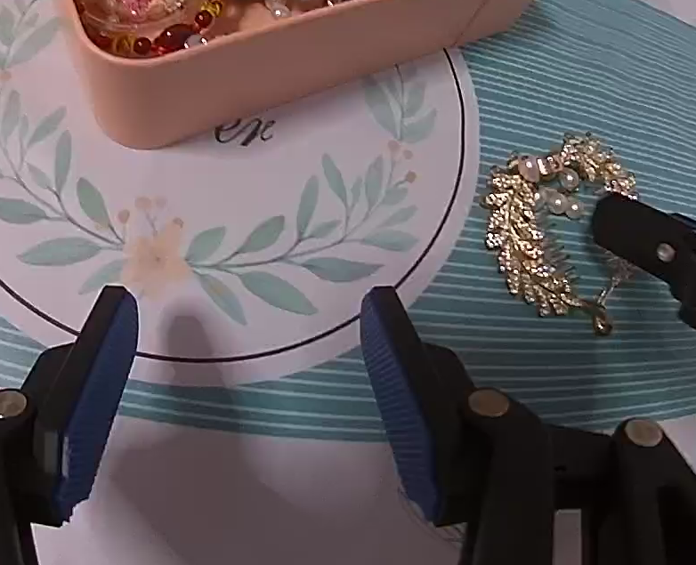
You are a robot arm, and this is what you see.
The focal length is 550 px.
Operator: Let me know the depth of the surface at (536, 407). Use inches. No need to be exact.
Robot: 7 in
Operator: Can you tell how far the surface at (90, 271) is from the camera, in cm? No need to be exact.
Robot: 14 cm
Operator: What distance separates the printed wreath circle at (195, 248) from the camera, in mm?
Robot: 153 mm
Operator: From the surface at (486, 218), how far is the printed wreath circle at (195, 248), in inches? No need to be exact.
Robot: 4 in
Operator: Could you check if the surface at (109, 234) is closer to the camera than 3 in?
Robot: no
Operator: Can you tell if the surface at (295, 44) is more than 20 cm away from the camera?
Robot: no
